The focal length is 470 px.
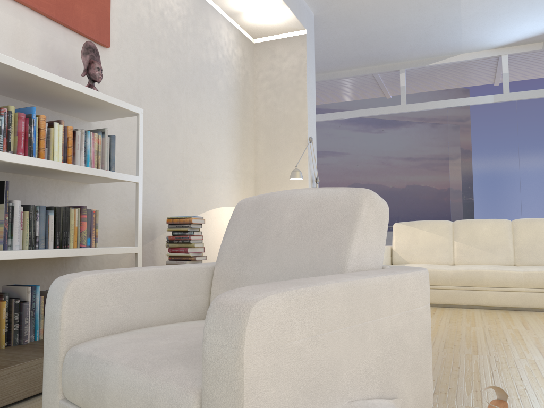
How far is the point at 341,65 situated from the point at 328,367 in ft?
24.7

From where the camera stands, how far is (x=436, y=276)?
178 inches

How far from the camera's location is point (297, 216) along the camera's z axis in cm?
163

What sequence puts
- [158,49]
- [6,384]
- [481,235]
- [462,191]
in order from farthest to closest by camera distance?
1. [462,191]
2. [481,235]
3. [158,49]
4. [6,384]

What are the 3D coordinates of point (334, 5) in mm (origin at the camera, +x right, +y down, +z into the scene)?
(789, -2495, 5907)

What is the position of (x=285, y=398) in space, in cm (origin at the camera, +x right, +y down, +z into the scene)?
(3, 39, 96)

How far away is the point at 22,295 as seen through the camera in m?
2.40

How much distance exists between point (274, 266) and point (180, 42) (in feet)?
11.5

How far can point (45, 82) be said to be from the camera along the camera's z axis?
2510mm

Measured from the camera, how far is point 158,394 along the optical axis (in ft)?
3.45

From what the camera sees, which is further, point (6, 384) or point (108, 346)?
point (6, 384)

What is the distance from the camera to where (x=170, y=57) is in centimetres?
431

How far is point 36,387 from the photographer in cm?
204

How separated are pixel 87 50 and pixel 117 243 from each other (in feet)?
4.60

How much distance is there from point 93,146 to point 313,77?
3.79 m

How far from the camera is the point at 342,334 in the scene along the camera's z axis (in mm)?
1116

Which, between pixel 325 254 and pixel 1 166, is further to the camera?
pixel 1 166

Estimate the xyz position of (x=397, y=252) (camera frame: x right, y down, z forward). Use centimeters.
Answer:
(139, 53, 522)

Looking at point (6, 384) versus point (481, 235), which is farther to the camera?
point (481, 235)

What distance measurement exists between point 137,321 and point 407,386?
883 mm

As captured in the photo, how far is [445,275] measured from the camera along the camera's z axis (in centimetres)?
448

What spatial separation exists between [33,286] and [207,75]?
10.3 feet

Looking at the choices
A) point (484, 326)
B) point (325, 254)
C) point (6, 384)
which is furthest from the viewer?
point (484, 326)
